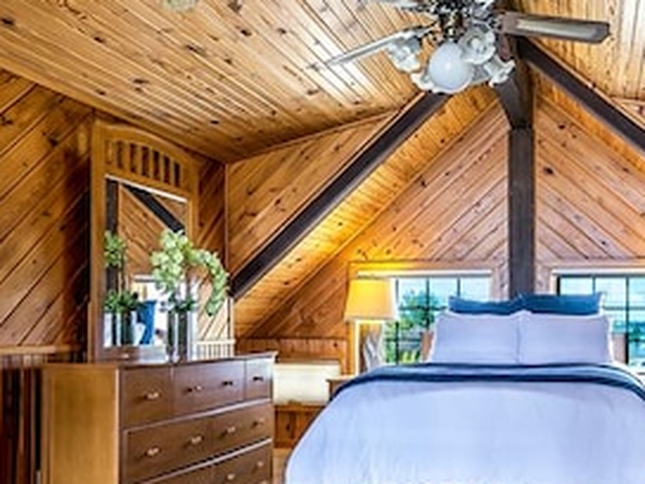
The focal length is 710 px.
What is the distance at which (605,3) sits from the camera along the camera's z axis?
3229 mm

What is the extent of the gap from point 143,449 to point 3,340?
30.7 inches

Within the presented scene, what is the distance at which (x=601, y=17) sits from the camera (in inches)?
134

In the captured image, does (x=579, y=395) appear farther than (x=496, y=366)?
No

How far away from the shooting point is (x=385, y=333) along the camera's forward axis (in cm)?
599

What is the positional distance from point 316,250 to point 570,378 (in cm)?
272

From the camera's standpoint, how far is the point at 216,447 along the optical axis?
4.01 m

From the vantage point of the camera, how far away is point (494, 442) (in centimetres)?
325

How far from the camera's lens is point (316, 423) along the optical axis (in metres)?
3.61

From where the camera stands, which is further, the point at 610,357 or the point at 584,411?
the point at 610,357

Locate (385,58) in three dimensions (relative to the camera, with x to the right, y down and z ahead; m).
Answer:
(0.38, -1.03, 4.11)

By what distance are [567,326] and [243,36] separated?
2616 mm

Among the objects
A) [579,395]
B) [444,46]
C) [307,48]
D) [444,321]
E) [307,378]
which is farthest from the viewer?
[307,378]

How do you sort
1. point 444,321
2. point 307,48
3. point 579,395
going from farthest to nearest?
point 444,321, point 307,48, point 579,395

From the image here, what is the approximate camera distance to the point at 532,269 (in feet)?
17.6

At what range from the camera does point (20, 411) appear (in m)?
3.47

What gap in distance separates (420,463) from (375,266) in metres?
2.68

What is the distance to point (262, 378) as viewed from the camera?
454 cm

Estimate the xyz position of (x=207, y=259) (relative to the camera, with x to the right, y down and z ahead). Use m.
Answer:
(-0.64, 0.12, 4.37)

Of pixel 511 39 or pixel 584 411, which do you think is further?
pixel 511 39

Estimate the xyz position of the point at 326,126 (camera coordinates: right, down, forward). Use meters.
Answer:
(0.06, -0.77, 4.97)

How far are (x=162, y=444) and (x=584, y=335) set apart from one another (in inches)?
103

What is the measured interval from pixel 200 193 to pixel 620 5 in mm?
2951
